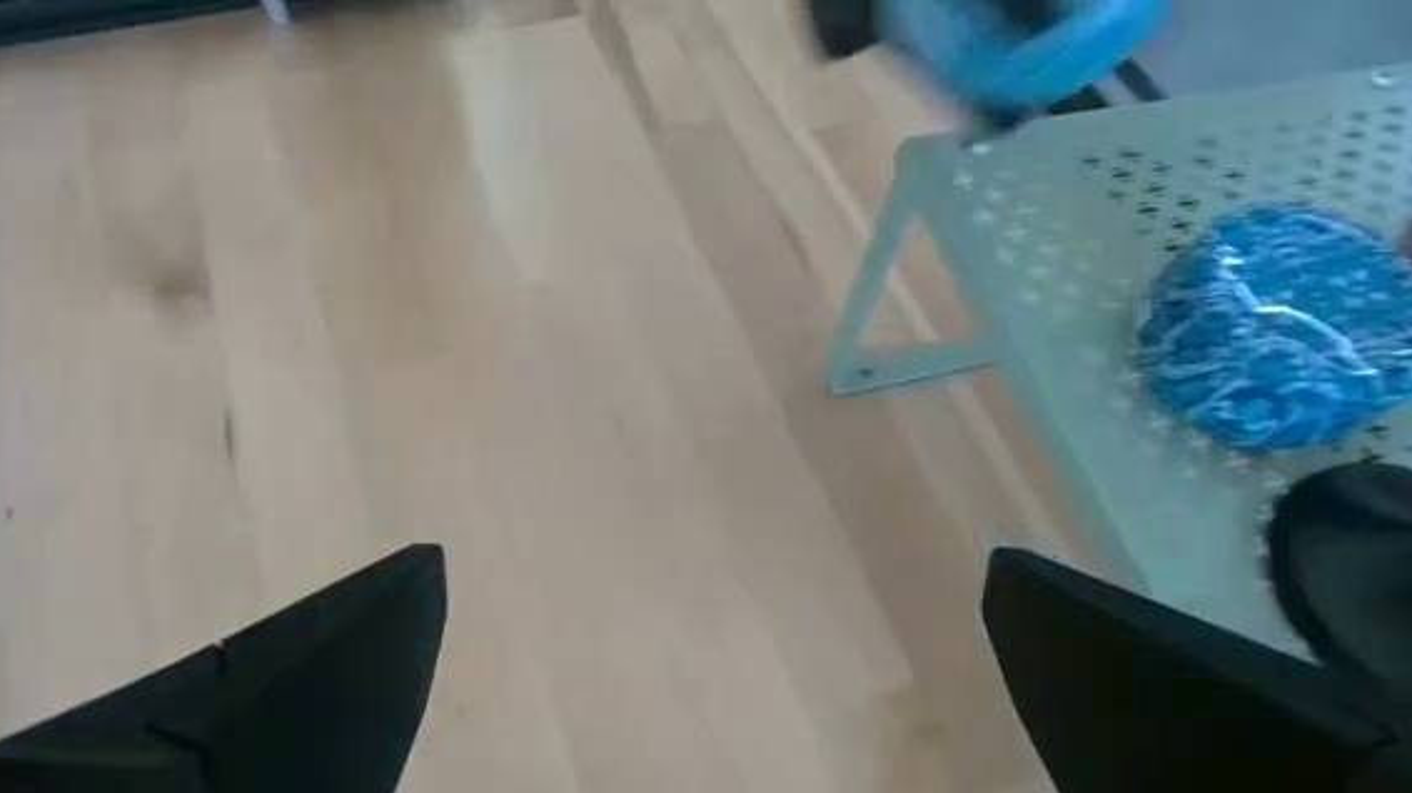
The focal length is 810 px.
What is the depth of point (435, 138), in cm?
44.1
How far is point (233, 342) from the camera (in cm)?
37.4
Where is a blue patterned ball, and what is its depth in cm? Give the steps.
Position in the image: (1288, 325)
Endpoints: (1206, 432), (1375, 235)
Apparent size = sqrt((1375 - 1206)^2 + (432 - 235)^2) = 260 px
Physical size ≈ 6.7 cm
Depth = focal length * physical size / apparent size = 810 * 6.7 / 260 = 20.9 cm
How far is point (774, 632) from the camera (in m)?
0.33
